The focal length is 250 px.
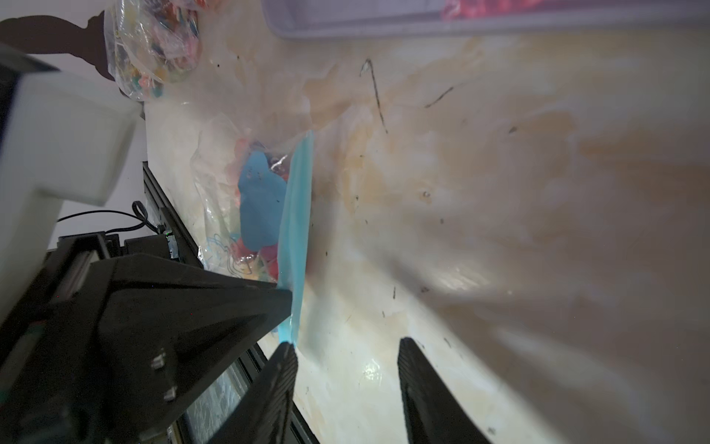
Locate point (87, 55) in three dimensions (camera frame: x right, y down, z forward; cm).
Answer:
(-49.1, -28.1, 46.9)

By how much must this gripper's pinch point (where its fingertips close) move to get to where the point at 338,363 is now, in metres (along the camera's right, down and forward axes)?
(-0.006, 0.040, 0.068)

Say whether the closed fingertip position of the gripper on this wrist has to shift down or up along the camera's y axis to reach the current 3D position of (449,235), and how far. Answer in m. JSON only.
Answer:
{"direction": "up", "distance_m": 0.043}

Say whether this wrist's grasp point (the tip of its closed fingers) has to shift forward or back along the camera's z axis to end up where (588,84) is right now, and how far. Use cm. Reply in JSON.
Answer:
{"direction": "back", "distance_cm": 2.4}

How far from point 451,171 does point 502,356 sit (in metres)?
0.069

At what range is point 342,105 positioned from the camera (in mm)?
136

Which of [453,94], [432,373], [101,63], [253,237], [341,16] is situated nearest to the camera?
[432,373]

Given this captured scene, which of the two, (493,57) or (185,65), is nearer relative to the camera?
(493,57)

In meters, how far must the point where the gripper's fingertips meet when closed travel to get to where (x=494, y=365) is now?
0.058

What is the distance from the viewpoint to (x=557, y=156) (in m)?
0.078

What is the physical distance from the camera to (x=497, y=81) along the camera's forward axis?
0.086 metres

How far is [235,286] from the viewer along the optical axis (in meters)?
0.131

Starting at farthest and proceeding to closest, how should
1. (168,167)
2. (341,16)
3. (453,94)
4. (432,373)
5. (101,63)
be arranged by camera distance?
(101,63) > (168,167) > (341,16) > (453,94) > (432,373)

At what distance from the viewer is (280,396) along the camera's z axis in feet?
0.252

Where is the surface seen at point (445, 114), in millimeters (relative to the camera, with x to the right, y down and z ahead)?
(39, -38, 100)

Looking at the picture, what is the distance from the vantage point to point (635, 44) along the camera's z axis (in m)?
0.064

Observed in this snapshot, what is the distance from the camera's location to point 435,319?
113 millimetres

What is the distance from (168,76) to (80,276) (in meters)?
0.291

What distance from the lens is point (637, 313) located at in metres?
0.070

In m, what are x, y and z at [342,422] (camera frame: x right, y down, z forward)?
(-0.003, 0.129, 0.166)

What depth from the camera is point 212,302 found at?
118 mm

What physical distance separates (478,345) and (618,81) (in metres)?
0.092

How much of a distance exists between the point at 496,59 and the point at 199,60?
305 millimetres

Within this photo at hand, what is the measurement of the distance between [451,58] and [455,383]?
0.412 ft

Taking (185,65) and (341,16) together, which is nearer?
(341,16)

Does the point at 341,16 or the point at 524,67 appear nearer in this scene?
the point at 524,67

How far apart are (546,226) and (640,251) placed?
2.1cm
